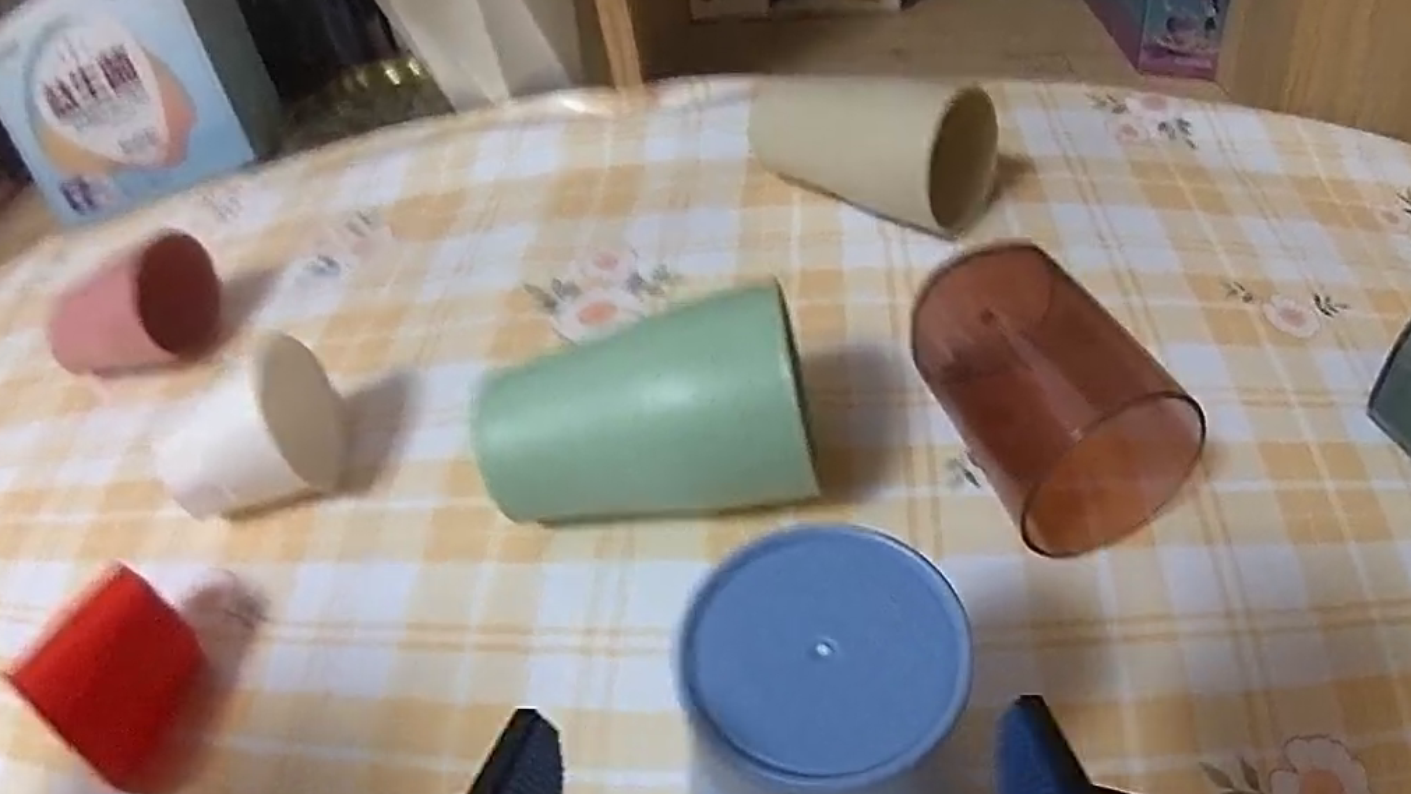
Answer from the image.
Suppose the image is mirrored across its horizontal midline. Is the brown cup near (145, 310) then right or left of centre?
left
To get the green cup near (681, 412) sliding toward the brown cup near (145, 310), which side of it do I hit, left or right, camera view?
right
